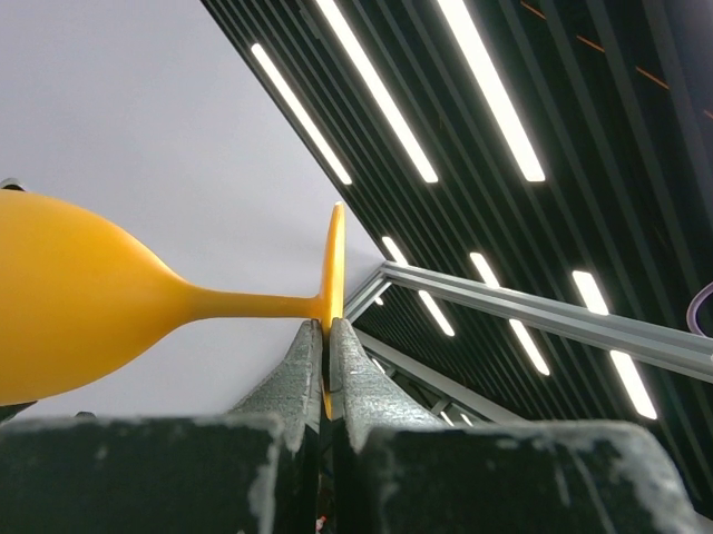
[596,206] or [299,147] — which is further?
[596,206]

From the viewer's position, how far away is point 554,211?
7.553 ft

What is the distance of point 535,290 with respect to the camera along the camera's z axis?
111.83 inches

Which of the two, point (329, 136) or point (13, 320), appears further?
point (329, 136)

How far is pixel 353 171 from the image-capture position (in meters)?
3.399

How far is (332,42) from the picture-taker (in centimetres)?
252.8

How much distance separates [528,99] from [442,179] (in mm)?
799

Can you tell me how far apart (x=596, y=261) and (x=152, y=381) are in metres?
2.145

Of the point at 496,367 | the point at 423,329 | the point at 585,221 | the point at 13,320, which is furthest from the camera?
the point at 423,329

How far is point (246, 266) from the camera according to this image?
827 millimetres

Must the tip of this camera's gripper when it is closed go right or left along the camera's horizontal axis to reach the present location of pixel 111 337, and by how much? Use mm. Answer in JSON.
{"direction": "left", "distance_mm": 63}

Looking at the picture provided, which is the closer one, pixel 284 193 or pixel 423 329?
pixel 284 193

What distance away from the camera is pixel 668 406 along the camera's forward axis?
9.408ft

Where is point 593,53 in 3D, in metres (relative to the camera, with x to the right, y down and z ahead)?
(0.793, -0.717, 1.642)

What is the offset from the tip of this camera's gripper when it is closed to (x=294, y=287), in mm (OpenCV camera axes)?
(-105, 18, 726)

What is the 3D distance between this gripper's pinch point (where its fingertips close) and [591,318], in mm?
531

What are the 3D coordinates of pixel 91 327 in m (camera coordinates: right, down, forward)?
(-0.076, 0.017, 0.134)

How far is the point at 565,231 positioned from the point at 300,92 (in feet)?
6.100

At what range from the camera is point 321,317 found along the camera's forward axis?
0.451ft

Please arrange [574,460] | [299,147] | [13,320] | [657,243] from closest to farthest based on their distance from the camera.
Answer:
1. [574,460]
2. [13,320]
3. [299,147]
4. [657,243]

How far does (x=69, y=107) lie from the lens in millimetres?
668

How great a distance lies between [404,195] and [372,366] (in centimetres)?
306.9

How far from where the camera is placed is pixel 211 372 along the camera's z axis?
0.825 m

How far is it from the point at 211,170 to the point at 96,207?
0.182 meters

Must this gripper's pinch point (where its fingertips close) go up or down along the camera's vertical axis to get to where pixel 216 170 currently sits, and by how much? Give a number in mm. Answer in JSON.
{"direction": "up", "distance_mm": 177}

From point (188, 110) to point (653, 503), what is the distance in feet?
2.662

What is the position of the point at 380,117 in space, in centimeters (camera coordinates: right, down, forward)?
(13.2, -84.8, 273.4)
